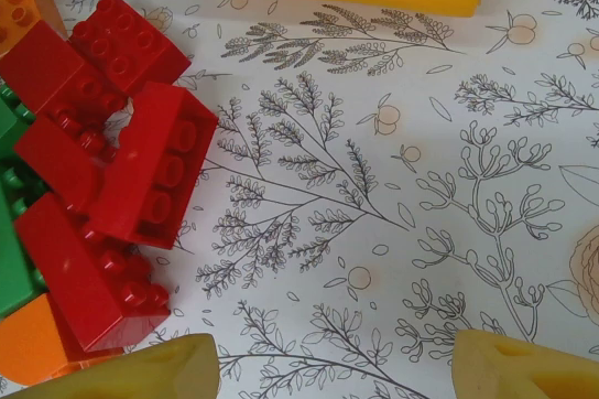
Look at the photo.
**Teleop here — fingers closer to the green brick at 8,187 or the small red lego at 102,292?
(A) the green brick
(B) the small red lego**
(B)

**Looking at the image, is the orange lego at 10,12 situated on the gripper's left or right?
(A) right
(B) left**
(B)

**Going 7 cm along the direction the fingers point: short of the orange lego at 10,12 still?
(A) No
(B) Yes**
(B)

